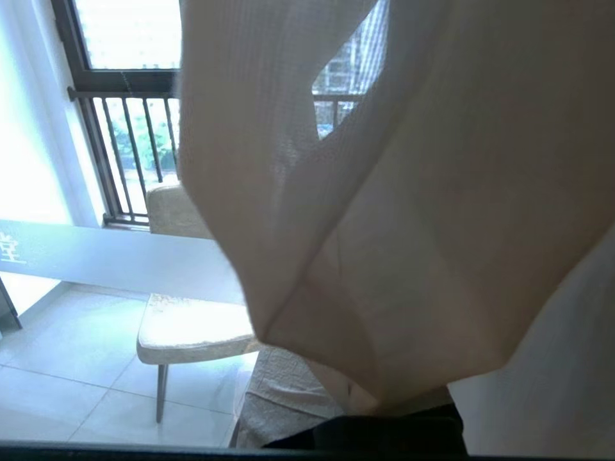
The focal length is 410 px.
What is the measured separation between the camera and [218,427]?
1.557m

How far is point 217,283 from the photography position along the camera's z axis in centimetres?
40.1

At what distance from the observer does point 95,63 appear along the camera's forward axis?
2092 millimetres

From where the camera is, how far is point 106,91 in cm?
210.3

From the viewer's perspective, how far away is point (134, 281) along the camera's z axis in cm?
41.7

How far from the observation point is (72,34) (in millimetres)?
2011

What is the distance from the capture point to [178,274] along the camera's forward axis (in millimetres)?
405
